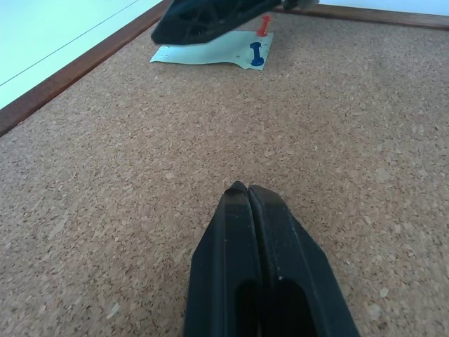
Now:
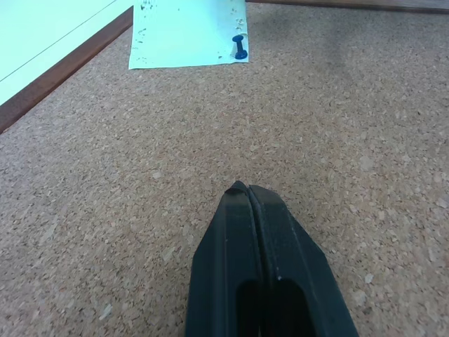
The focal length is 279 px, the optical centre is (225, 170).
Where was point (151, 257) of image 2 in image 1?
[162, 258]
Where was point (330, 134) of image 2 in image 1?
[346, 144]
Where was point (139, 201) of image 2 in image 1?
[151, 201]
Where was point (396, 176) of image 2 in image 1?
[412, 190]
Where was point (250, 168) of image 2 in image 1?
[264, 174]
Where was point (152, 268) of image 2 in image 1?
[162, 269]
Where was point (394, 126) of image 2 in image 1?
[411, 140]
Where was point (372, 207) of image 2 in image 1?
[388, 220]
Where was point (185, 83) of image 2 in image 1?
[201, 86]
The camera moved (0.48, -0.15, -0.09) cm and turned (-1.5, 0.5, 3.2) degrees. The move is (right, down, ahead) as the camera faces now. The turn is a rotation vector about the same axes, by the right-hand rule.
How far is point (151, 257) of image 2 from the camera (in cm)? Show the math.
Same point in image 1: (162, 258)
Lens distortion: small
With the camera's turn undone = (162, 258) rotated by (1.5, -0.5, -3.2) degrees = (165, 254)
Shift in x = 165 − 151 = 14 px
Pixels from centre = 165 − 225 = -60 px
Depth = (focal length × move right − pixels from centre × move ahead) / shift = (279 × 0.48 − (-60) × (-0.09)) / 14 = (133.92 − 5.4) / 14 = 128.52 / 14 = 9.2 cm
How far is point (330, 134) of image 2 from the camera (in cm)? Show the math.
Same point in image 1: (346, 144)
Lens distortion: small
With the camera's turn undone = (346, 144) rotated by (1.5, -0.5, -3.2) degrees = (342, 130)
Shift in x = 342 − 330 = 12 px
Pixels from centre = 342 − 225 = 117 px
Depth = (focal length × move right − pixels from centre × move ahead) / shift = (279 × 0.48 − 117 × (-0.09)) / 12 = (133.92 − (-10.53)) / 12 = 144.45 / 12 = 12.0 cm
